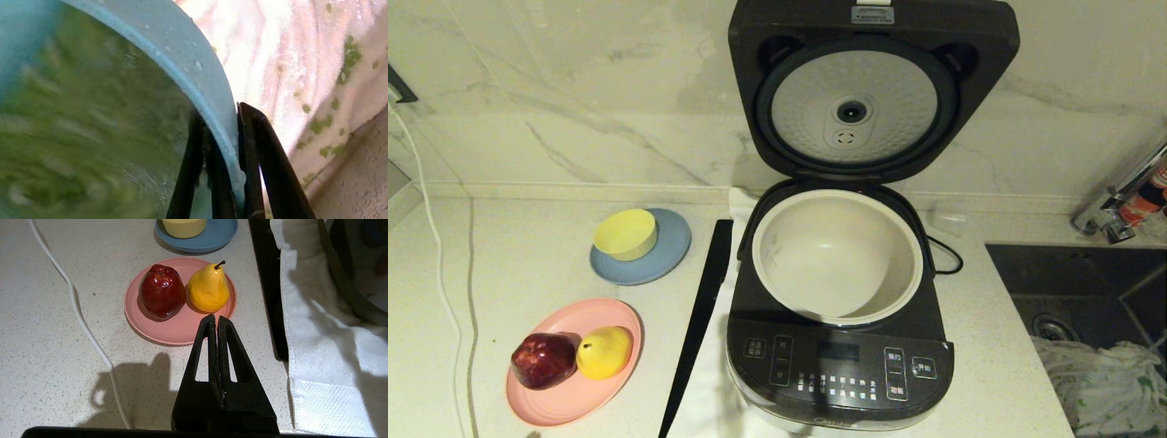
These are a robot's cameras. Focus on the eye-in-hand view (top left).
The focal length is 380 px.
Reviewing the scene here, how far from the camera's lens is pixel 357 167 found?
1.083ft

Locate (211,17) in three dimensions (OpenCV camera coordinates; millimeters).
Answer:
(15, -77, 323)

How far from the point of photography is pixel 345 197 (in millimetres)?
328

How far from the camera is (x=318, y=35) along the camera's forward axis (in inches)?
12.88

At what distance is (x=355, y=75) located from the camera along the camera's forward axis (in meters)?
0.33

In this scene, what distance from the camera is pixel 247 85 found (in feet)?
1.13

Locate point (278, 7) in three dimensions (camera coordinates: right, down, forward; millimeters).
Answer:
(70, -85, 321)

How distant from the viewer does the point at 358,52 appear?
325mm

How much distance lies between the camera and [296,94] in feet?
1.13

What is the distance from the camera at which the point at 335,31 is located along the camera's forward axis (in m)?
0.32

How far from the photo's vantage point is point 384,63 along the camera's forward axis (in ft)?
1.05

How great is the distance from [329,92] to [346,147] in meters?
0.06

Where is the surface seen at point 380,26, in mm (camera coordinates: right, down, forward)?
(152, -67, 311)

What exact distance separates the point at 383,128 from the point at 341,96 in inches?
1.81
